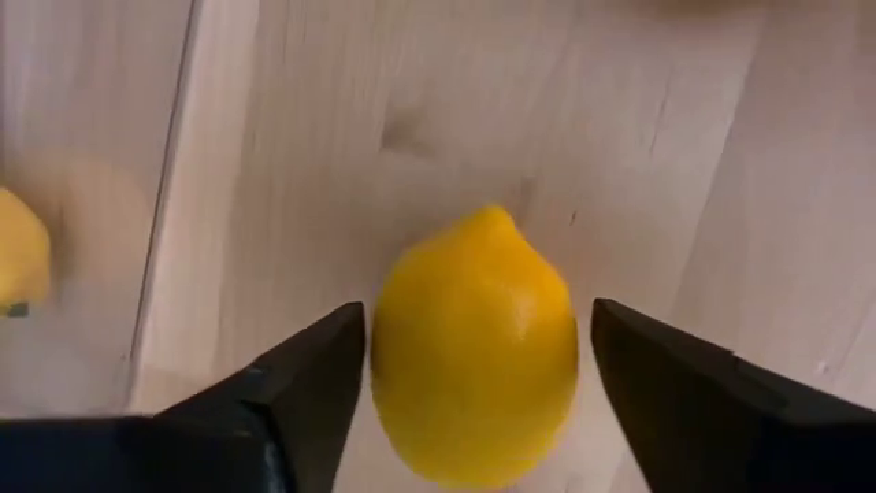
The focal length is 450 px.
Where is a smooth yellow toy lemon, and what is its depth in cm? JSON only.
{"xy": [22, 230], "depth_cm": 14.4}
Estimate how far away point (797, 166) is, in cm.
12.0
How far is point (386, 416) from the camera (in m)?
0.105
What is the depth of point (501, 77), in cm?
13.1
